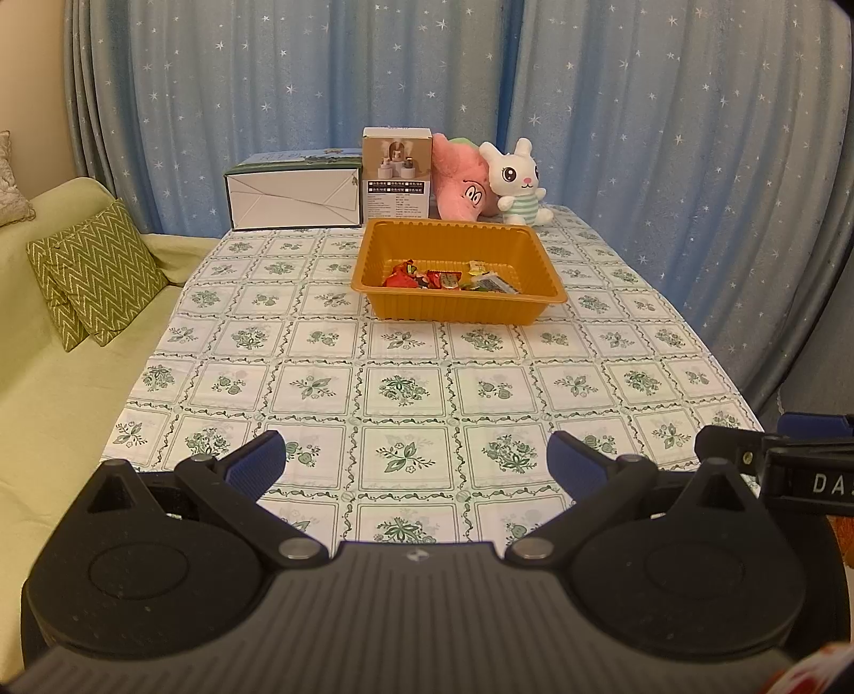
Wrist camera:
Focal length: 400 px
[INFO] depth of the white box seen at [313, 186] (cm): 71.2
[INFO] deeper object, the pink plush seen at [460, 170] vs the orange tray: pink plush
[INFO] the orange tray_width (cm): 27.6
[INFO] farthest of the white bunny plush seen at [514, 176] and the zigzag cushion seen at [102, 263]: zigzag cushion
